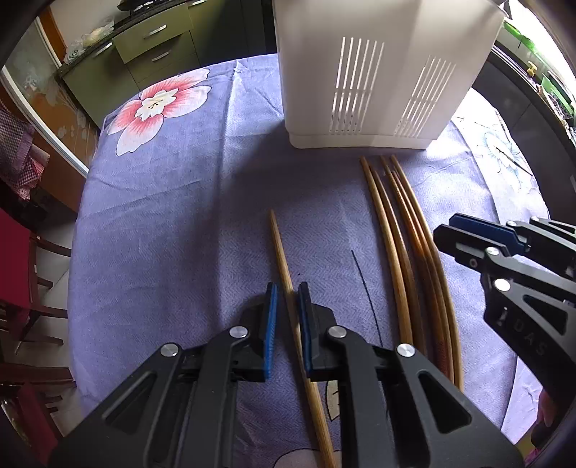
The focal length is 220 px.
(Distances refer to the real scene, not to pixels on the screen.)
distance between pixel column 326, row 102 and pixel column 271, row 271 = 4.4 inches.
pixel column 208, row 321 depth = 4.9 inches.
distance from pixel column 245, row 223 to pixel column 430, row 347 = 6.0 inches.
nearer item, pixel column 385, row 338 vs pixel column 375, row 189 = Pixel column 385, row 338.
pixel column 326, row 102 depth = 4.7 inches.
